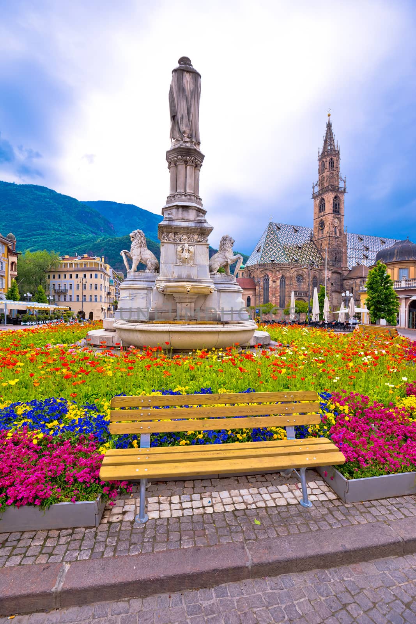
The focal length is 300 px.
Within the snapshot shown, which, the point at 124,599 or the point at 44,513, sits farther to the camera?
the point at 44,513

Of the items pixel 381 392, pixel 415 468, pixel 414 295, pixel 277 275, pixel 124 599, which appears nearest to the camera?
pixel 124 599

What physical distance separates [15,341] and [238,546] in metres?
9.68

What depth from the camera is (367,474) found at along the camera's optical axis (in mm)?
3092

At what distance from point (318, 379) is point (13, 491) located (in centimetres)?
506

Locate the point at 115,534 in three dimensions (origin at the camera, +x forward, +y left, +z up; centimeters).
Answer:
(251, 78, -189)

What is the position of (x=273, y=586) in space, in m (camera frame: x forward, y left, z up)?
(2.19, -0.48, -2.03)

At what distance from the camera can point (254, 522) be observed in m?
2.69

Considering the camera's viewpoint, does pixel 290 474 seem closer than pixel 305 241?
Yes

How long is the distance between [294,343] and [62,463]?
8.54 meters

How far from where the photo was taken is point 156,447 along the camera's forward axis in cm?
300

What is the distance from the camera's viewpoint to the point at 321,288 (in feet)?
228

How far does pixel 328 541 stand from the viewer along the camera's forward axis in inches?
96.7

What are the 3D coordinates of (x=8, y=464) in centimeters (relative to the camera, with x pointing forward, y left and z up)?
(273, 184, -141)

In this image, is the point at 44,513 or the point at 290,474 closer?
the point at 44,513

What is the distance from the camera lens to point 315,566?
2.34m

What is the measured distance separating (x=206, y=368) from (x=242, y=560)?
3980 millimetres

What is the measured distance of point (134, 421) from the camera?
309 centimetres

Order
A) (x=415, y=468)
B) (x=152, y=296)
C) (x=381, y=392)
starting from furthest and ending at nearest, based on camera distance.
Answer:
(x=152, y=296)
(x=381, y=392)
(x=415, y=468)

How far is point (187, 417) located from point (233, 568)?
129 cm

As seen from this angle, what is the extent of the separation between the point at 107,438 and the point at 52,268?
7555 centimetres

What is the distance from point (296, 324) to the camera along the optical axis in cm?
2083

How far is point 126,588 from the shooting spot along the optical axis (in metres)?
2.06
